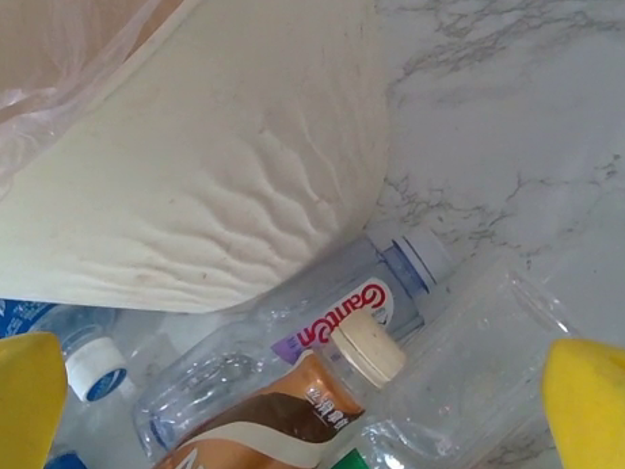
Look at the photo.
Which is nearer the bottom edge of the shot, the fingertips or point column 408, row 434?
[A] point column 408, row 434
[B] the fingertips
A
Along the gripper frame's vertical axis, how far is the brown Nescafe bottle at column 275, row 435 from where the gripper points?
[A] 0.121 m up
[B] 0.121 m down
B
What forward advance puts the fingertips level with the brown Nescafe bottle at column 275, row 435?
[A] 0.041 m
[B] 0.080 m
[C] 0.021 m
B
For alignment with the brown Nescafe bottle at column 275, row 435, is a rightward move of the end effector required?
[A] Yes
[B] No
B
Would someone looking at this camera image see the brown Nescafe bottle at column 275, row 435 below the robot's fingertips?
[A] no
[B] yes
B
